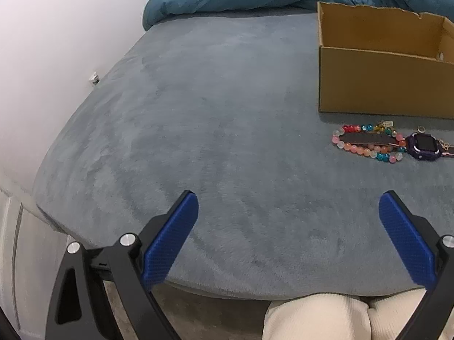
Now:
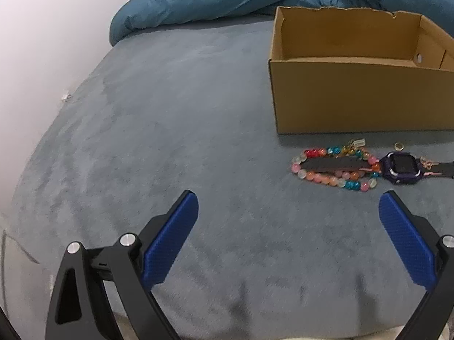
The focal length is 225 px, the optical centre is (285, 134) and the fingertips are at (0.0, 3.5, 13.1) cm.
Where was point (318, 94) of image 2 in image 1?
[358, 79]
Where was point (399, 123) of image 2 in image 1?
[422, 110]
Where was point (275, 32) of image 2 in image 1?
[320, 24]
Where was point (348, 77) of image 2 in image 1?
[383, 66]
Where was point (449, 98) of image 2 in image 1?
out of view
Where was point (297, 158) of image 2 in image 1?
[336, 131]
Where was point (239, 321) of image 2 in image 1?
[280, 272]
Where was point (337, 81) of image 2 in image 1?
[375, 69]
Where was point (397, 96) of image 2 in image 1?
[422, 85]
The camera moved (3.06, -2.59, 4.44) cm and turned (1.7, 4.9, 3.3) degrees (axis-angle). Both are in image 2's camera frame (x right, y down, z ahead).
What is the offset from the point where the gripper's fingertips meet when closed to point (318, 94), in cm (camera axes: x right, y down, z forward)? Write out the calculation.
In image 1: (358, 79)
Lens distortion: too large to triangulate
Depth ≈ 25.1 cm
Right of the camera = (x − centre x) × depth ÷ focal length = (318 − 285) × 25.1 ÷ 225 = 3.7 cm
Down from the camera = (y − centre y) × depth ÷ focal length = (94 − 134) × 25.1 ÷ 225 = -4.5 cm
From the fingertips = (right, down, depth) − fingertips = (3.7, -4.5, 25.1) − (0.0, 3.5, 13.1) = (3.7, -8.0, 12.0) cm
Is that point where the fingertips would close? no
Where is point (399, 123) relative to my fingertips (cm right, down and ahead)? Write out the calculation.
In image 1: (422, 110)
Lens distortion: too large to triangulate
Depth ≈ 28.3 cm
Right of the camera ≈ 15.7 cm
Down from the camera ≈ -1.4 cm
From the fingertips = (right, down, depth) − fingertips = (15.7, -1.4, 28.3) − (0.0, 3.5, 13.1) = (15.7, -4.9, 15.2) cm
Is that point where the fingertips would close? no
